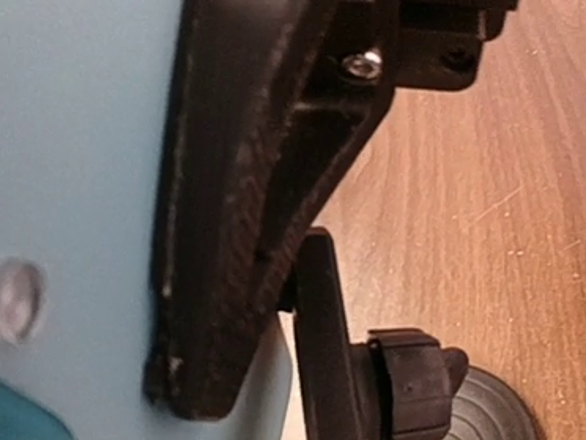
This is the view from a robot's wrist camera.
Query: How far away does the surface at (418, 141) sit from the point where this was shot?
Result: approximately 376 mm
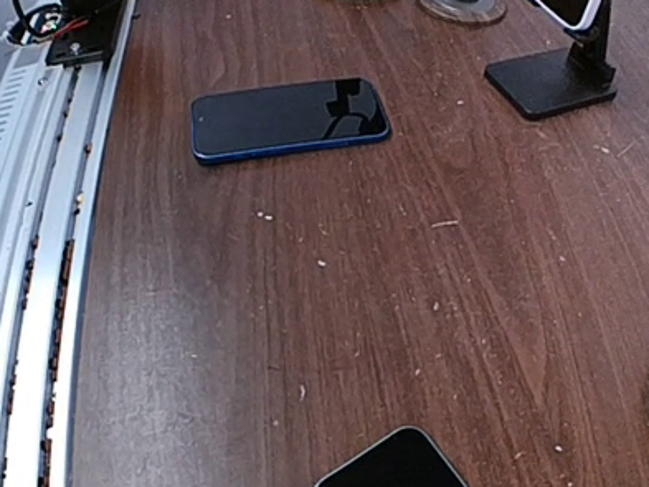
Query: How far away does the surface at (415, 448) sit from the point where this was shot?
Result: approximately 278 mm
